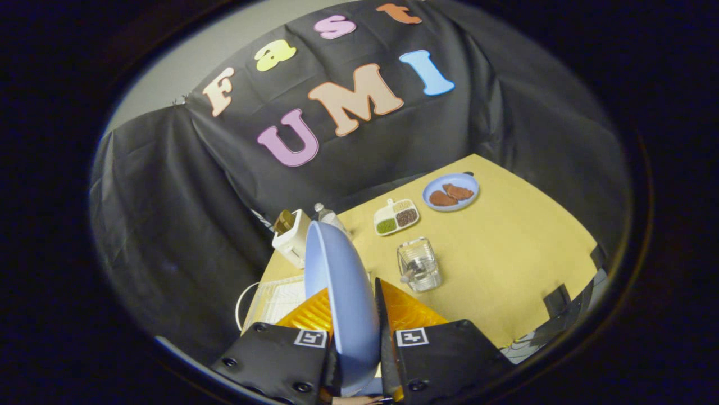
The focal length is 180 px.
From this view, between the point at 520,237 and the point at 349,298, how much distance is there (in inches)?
19.09

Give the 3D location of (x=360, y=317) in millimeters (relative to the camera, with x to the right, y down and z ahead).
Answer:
(-2, 58, 73)

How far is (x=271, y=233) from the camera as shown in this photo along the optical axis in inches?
41.78

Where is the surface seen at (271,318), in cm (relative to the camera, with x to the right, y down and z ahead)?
(-30.4, 40.3, 43.9)

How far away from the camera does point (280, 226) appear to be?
0.639 meters

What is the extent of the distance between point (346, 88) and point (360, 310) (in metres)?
0.903

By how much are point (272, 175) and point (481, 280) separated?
104.9cm

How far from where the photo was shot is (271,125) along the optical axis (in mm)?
751

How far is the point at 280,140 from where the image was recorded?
31.72 inches

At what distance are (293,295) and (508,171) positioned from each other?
98.2 centimetres

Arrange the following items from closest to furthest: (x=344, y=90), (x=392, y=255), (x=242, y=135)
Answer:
(x=392, y=255) < (x=344, y=90) < (x=242, y=135)

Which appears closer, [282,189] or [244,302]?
[244,302]

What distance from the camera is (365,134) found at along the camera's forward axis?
80.6cm

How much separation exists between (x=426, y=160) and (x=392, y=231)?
19.57 inches

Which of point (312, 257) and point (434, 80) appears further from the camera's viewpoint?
point (434, 80)

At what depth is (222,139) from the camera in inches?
29.13

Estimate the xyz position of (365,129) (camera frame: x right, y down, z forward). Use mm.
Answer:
(7, -432, 791)

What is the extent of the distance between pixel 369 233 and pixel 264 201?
27.47 inches

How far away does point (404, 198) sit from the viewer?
79.4 cm

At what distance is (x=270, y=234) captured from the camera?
3.431 feet

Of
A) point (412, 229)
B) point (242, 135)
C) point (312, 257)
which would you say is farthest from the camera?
point (242, 135)

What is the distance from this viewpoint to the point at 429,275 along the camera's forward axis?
1.114 feet

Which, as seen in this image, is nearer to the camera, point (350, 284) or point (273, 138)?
point (350, 284)
